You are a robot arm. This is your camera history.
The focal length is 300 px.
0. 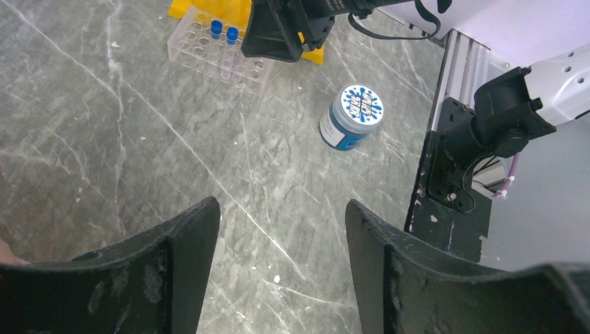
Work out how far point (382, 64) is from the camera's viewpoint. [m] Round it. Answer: 0.51 m
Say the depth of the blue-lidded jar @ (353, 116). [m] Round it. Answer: 0.36 m
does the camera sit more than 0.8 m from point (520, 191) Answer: no
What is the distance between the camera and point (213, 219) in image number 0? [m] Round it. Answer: 0.14 m
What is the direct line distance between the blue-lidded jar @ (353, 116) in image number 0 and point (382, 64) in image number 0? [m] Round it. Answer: 0.21 m
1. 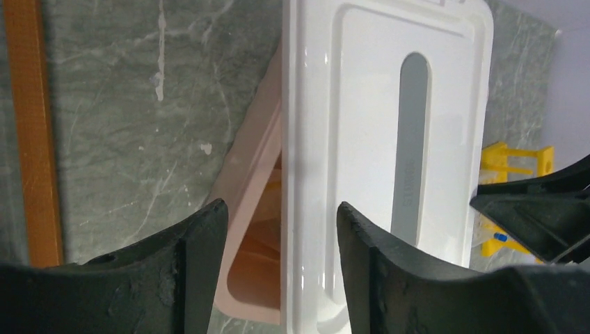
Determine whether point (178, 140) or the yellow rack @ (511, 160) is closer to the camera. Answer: point (178, 140)
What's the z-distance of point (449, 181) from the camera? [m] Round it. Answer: 0.28 m
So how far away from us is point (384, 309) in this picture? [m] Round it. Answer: 0.07 m
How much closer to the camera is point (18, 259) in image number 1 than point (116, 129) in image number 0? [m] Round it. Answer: 0.10 m
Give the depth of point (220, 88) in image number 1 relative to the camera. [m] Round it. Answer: 0.32 m
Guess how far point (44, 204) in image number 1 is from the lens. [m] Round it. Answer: 0.24 m
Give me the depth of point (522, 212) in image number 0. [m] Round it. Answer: 0.47 m
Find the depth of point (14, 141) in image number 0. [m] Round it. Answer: 0.31 m
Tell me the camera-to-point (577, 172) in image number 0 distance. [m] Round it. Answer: 0.55 m
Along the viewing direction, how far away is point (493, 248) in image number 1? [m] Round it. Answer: 0.63 m
